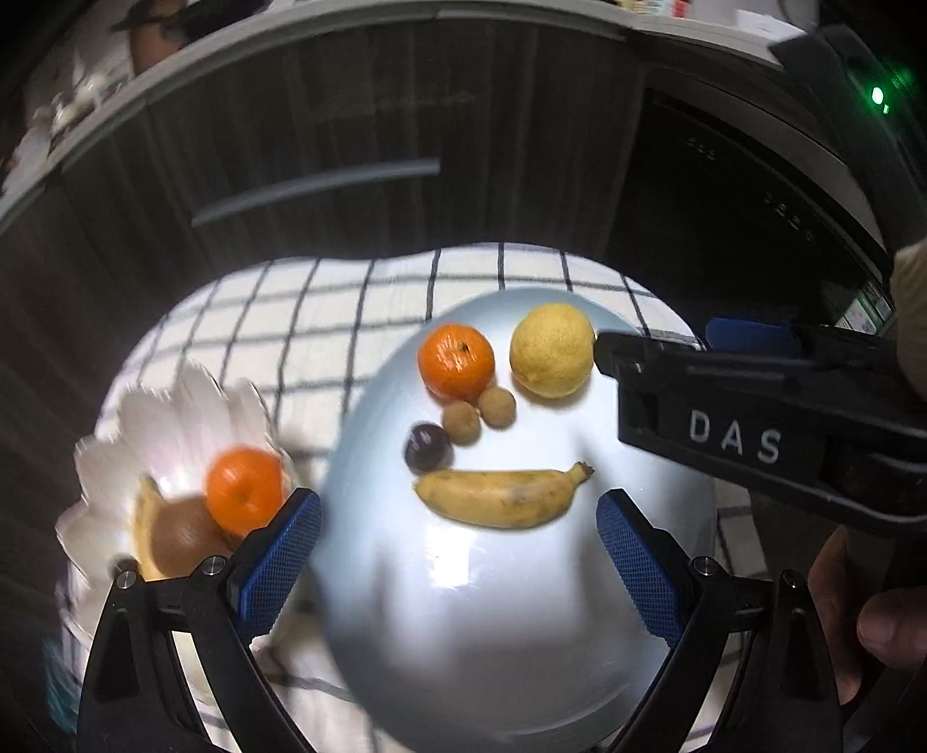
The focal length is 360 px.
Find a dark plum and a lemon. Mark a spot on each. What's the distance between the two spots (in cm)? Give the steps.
Dark plum: pixel (427, 446), depth ≈ 19.1 cm
Lemon: pixel (552, 349), depth ≈ 19.6 cm
Gap across the image ≈ 8.8 cm
Depth gap = 19.6 - 19.1 = 0.5 cm
Straight-line distance = √(gap across the image² + depth gap²) = √(8.8² + 0.5²) = 8.8 cm
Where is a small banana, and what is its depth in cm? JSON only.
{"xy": [503, 499], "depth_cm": 17.2}
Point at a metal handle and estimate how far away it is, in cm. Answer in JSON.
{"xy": [318, 182], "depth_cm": 60.0}
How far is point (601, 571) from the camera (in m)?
0.17
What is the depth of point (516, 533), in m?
0.19
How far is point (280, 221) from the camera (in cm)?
65.3
